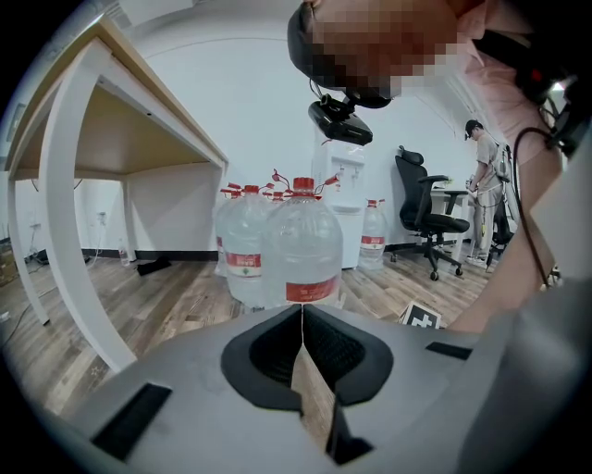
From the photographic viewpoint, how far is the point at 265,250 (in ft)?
1.121

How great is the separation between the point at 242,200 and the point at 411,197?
1.332m

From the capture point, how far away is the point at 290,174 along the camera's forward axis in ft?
3.168

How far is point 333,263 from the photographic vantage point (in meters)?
0.361

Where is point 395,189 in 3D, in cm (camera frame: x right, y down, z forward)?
(97.6, -47.9, 121.5)

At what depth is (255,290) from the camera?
0.536 metres

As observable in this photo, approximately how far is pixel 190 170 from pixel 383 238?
58.32 inches

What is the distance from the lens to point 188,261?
0.915 meters

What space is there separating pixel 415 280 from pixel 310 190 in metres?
0.947

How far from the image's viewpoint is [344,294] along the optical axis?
0.617 m

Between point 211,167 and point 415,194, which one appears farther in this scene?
point 415,194

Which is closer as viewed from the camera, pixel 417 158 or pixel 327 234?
pixel 327 234

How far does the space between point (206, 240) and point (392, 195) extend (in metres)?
1.709

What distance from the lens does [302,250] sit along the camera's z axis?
0.314m

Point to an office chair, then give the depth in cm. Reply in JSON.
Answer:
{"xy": [426, 223], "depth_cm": 83.3}

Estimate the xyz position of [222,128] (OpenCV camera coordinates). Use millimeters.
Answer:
(-540, -764, 767)

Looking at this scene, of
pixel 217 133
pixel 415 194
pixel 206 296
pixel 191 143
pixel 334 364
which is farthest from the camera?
pixel 415 194

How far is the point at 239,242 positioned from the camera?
1.592 ft
